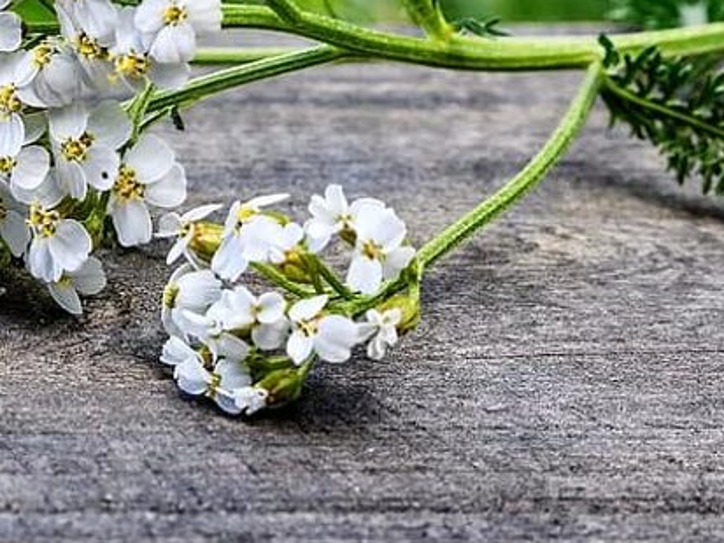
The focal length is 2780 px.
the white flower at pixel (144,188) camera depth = 19.2 centimetres
